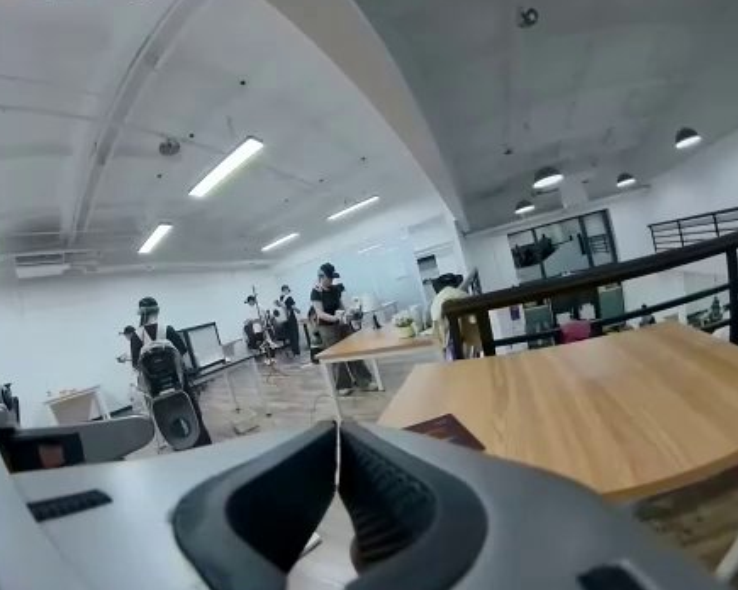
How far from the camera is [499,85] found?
2717mm

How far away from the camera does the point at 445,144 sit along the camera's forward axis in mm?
3983

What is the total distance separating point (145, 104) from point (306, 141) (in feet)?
7.505

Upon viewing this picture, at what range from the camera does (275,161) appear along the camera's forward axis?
12.183 feet

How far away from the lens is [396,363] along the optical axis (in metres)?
3.585

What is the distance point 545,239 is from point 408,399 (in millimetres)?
6656

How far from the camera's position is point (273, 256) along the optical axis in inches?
243.49

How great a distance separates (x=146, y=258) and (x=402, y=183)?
5.656 metres

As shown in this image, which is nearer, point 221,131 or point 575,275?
point 575,275

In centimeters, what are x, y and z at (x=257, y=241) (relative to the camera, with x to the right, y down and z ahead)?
(-290.1, -141.1, 616.5)

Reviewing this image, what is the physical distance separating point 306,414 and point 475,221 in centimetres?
579.9

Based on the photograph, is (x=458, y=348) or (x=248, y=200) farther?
(x=248, y=200)

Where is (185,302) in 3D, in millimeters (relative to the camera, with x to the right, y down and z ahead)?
(-3879, 164, 4606)

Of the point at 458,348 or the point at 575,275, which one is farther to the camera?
the point at 458,348

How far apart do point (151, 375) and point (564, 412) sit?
236.6cm

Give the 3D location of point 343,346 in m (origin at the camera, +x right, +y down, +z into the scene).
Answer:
(-0.202, 0.422, 2.036)

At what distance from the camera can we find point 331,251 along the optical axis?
5.834 meters

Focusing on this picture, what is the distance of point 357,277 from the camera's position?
5726 mm

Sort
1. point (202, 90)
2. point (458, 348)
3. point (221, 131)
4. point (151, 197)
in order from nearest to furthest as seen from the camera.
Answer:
point (458, 348) → point (202, 90) → point (221, 131) → point (151, 197)

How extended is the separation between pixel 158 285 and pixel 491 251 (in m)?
7.718

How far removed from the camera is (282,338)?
5.376m

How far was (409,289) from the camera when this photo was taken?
5.493 metres

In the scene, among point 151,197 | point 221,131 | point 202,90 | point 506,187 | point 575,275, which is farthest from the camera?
point 506,187
